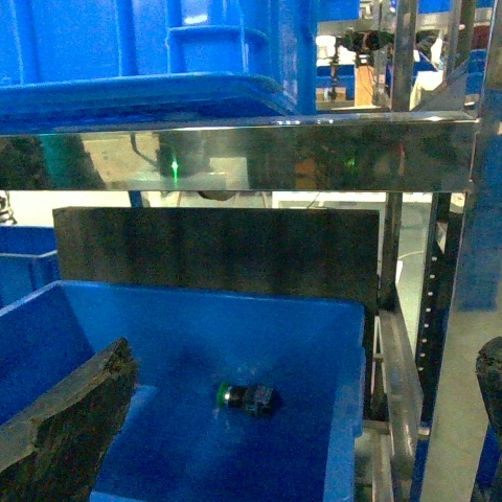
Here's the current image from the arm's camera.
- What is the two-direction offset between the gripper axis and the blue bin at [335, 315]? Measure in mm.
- 71 mm right and 264 mm down.
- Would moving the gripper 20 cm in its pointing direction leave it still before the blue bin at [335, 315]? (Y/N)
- Y.
